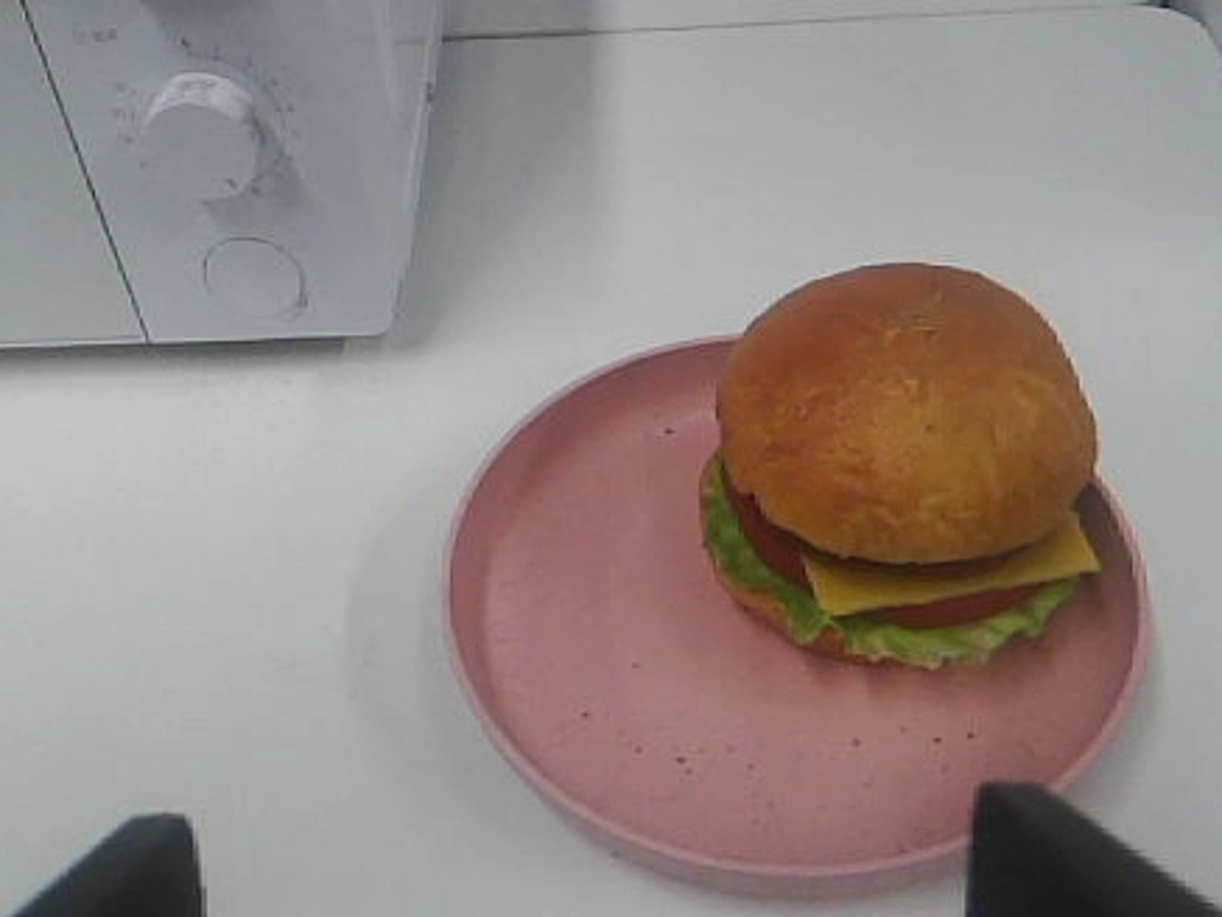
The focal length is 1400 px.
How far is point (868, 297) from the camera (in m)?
0.393
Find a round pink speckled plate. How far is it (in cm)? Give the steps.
Pixel: (753, 764)
Endpoints: (462, 512), (1089, 759)
Size in pixels = sqrt((1089 - 462)**2 + (759 - 512)**2) = 674 px
Actual size ~ 20.4 cm
Depth = focal length * actual size / size in pixels = 1400 * 20.4 / 674 = 42.4 cm
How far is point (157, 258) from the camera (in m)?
0.490
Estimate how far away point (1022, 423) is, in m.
0.371
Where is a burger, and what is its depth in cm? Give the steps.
Pixel: (896, 471)
Endpoints: (893, 264), (901, 660)
Size in pixels = sqrt((901 - 893)**2 + (660 - 264)**2) = 396 px
Actual size ~ 11.4 cm
Depth = focal length * actual size / size in pixels = 1400 * 11.4 / 396 = 40.3 cm
